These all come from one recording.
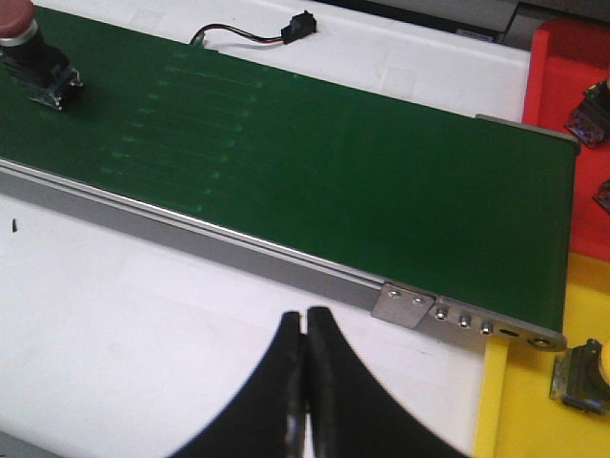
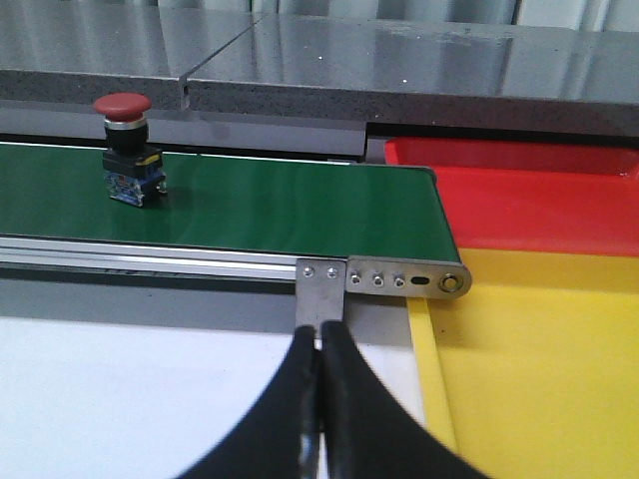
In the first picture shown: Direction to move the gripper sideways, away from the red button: right.
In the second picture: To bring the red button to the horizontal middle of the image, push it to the right.
